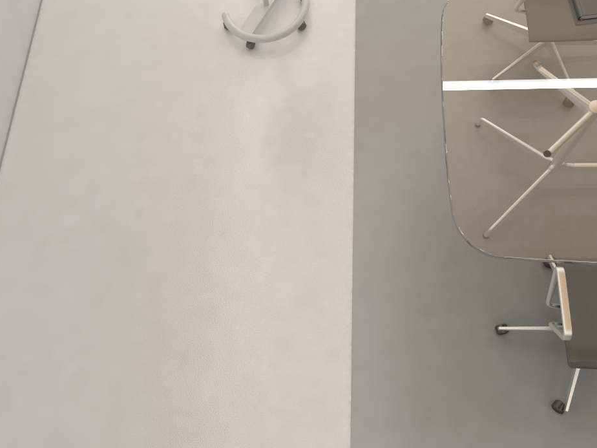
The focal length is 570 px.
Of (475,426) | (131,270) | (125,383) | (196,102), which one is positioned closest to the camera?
(475,426)

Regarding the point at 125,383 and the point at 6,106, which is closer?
the point at 125,383

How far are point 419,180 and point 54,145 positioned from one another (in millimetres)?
2145

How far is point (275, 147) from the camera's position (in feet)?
10.7

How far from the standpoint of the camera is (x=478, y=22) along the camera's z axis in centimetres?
256

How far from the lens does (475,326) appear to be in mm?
2800

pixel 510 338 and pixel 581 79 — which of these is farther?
pixel 510 338

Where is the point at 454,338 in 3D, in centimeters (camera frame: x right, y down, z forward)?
(75, 55, 279)

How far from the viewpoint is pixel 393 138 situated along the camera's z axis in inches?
126

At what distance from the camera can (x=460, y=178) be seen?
2304 mm

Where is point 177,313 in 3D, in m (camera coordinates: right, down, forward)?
(-0.63, 0.47, 2.96)

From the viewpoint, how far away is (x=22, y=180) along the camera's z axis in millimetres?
3334

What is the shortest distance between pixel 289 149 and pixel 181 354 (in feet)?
4.15

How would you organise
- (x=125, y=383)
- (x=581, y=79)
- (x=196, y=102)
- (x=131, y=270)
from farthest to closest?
(x=196, y=102), (x=131, y=270), (x=125, y=383), (x=581, y=79)

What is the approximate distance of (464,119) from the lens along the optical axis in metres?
2.40

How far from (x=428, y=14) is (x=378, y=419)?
7.72 ft

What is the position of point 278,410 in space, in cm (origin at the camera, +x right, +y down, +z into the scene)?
(-9, 90, 275)

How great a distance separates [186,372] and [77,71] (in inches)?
79.9

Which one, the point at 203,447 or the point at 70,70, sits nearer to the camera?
the point at 203,447

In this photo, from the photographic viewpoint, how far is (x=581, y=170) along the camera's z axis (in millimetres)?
2271

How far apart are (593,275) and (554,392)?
615mm

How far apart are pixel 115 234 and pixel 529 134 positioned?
2.15m

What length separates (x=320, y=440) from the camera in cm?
268
